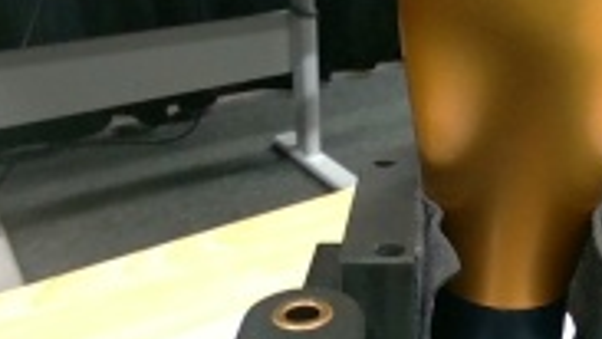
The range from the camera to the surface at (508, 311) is 0.09 meters.
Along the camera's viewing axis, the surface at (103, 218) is 1.71 meters out.
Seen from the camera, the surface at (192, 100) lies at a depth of 2.18 meters.
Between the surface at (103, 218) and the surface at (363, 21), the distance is 1.03 meters.
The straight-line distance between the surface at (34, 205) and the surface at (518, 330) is 1.79 meters.
